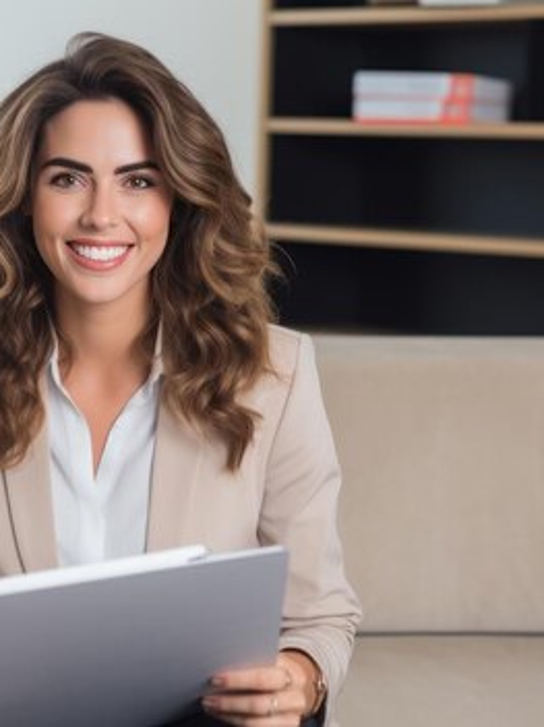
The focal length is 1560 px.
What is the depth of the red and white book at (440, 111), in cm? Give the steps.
Edges: (352, 111), (508, 115)
Physical size: about 35.9 cm
Size in pixels = sqrt((508 - 352)^2 + (115 - 111)^2) = 156 px
Depth = focal length * physical size / size in pixels = 1560 * 35.9 / 156 = 359.0 cm
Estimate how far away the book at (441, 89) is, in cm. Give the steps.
Edges: (352, 82), (511, 89)
Physical size: about 36.5 cm
Size in pixels = sqrt((511 - 352)^2 + (89 - 82)^2) = 159 px
Depth = focal length * physical size / size in pixels = 1560 * 36.5 / 159 = 358.1 cm
